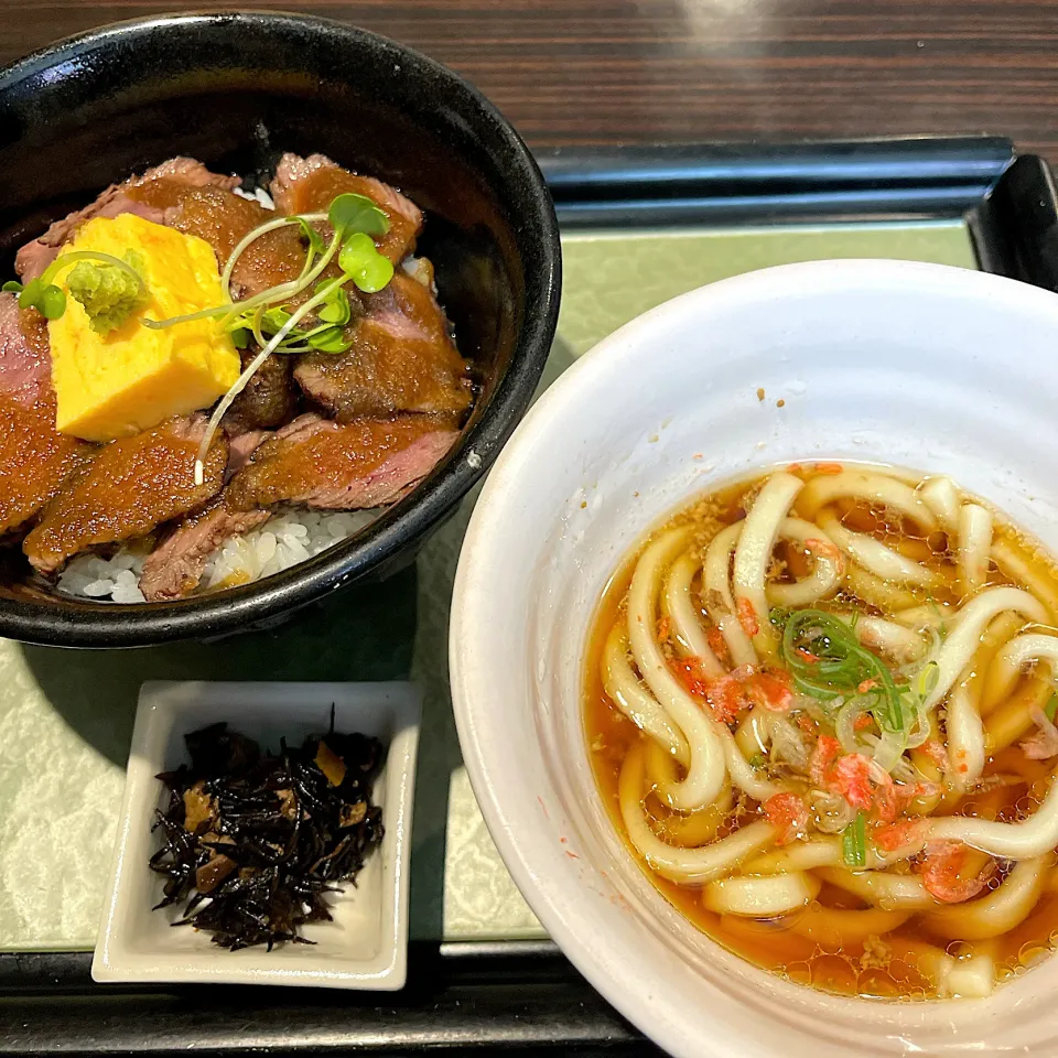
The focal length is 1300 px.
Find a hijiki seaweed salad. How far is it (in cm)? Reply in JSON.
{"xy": [265, 832], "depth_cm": 33.7}
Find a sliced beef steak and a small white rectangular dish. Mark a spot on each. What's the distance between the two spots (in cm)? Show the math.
Sliced beef steak: at (341, 463), depth ~ 34.3 cm
Small white rectangular dish: at (353, 909), depth ~ 33.4 cm
Offset across the image ~ 11.5 cm
Depth offset = 34.3 - 33.4 = 0.9 cm
Total distance = sqrt(offset across the image**2 + depth offset**2) = sqrt(11.5**2 + 0.9**2) = 11.5 cm
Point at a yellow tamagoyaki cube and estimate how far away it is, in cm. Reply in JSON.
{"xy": [138, 351], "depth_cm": 33.1}
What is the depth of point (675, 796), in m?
0.314
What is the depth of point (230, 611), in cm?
30.1
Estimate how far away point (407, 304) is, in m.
0.374
